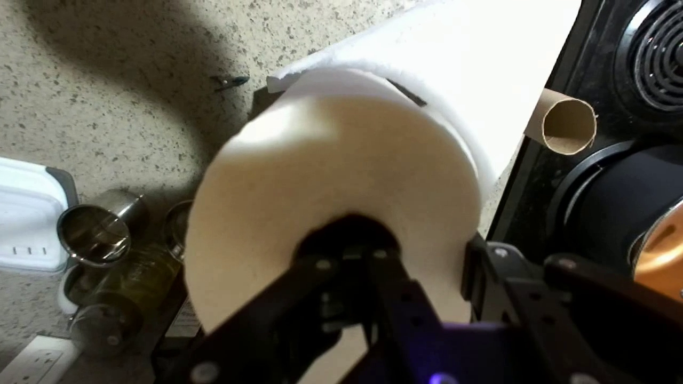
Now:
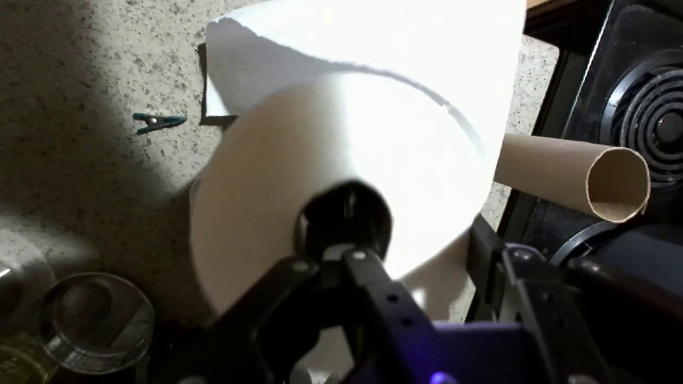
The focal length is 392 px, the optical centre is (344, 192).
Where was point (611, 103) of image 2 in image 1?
[628, 33]
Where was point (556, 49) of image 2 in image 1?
out of view
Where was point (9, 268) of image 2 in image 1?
[138, 197]
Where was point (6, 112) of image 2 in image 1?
[120, 84]
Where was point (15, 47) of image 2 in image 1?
[120, 33]
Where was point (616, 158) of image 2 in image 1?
[568, 106]
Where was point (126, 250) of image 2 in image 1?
hidden
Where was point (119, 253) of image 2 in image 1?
hidden
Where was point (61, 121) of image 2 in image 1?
[159, 87]
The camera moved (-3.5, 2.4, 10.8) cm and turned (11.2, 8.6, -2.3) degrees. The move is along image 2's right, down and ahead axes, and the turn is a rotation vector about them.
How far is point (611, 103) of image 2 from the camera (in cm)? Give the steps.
Match in image 1: (628, 33)
Lens distortion: small
Corrected for the turn = (628, 33) rotated by (-11.2, -8.6, 2.3) degrees = (539, 135)
Disparity in x = 539 - 611 = -72 px
Pixels from centre = 539 - 344 = 195 px
Depth = (focal length * move right - pixels from centre * move ahead) / disparity = (392 * (-3.5) - 195 * 10.8) / (-72) = (-1372 - 2106) / (-72) = -3478 / (-72) = 48.3 cm
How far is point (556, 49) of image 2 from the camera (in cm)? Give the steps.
Match in image 1: out of view, so can't triangulate
Depth ≈ 50.4 cm
